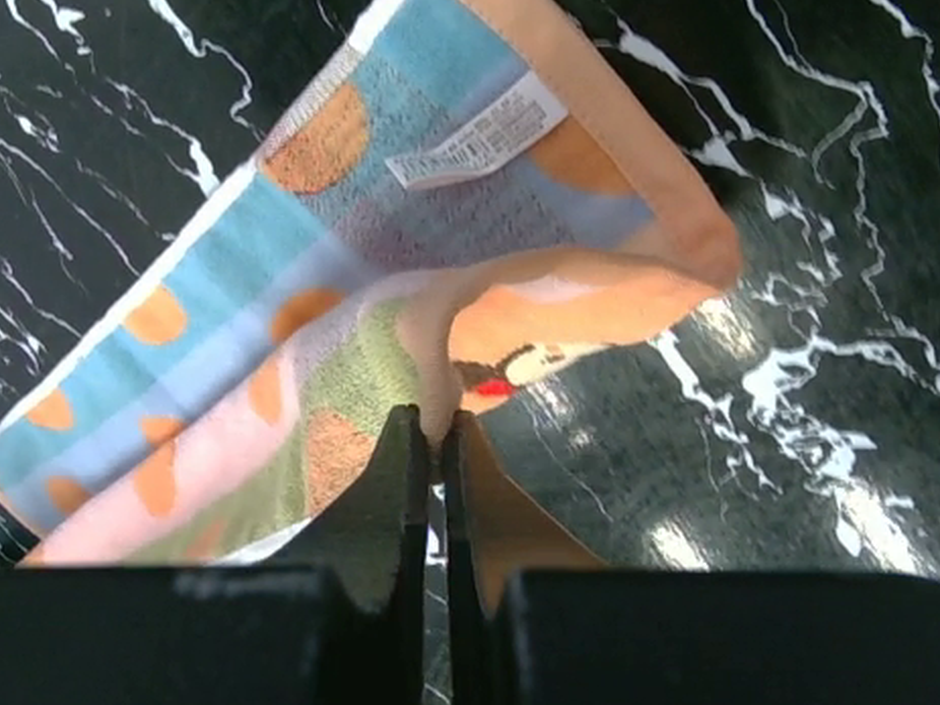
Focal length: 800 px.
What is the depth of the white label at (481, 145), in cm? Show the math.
Real size ≈ 1.5 cm
Edge pixels: (466, 122), (496, 169)
Size in the image = sqrt((496 - 466)^2 + (169 - 122)^2) = 56 px
Distance = focal length * real size / size in the image = 800 * 1.5 / 56 = 21.4 cm
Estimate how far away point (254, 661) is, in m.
0.032
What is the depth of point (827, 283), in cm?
21.0
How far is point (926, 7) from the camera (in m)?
0.166
